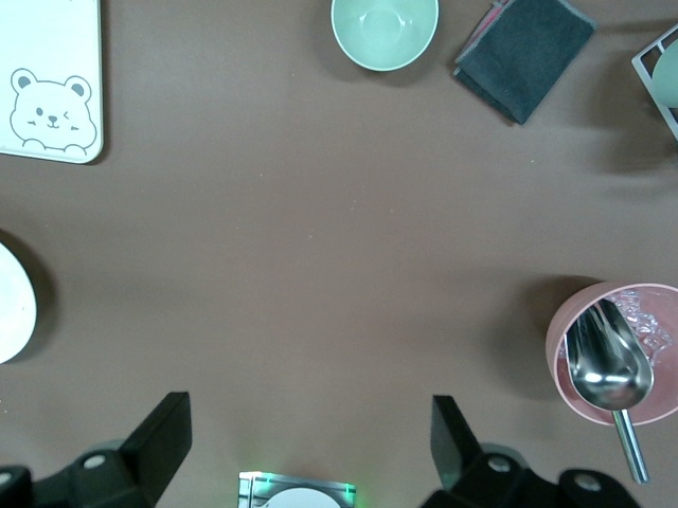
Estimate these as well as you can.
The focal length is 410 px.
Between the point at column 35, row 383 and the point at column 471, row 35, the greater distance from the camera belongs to the point at column 35, row 383.
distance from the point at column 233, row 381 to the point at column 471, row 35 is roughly 0.586 metres
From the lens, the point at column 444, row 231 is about 0.565 metres away.
